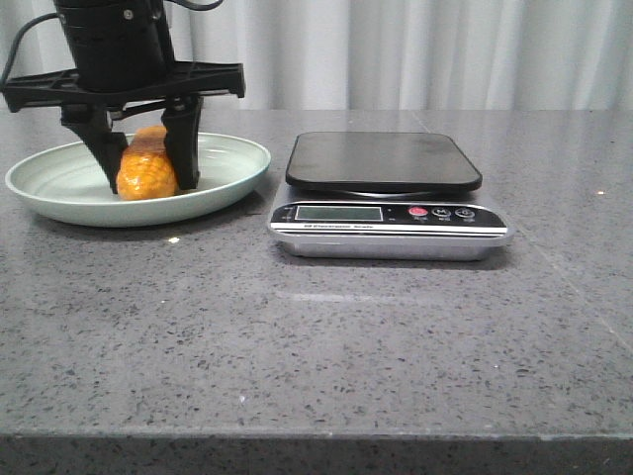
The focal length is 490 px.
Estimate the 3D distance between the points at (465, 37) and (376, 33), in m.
0.143
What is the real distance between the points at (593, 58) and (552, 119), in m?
0.113
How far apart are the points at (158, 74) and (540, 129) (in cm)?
71.1
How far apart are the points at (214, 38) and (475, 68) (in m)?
0.424
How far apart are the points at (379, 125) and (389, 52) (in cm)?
11.7
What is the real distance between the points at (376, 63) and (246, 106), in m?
0.231
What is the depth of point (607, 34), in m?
0.716
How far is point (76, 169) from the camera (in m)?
0.437
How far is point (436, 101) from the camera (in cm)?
80.2
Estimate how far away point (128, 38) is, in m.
0.302
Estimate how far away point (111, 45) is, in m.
0.301
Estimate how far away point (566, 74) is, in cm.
78.8
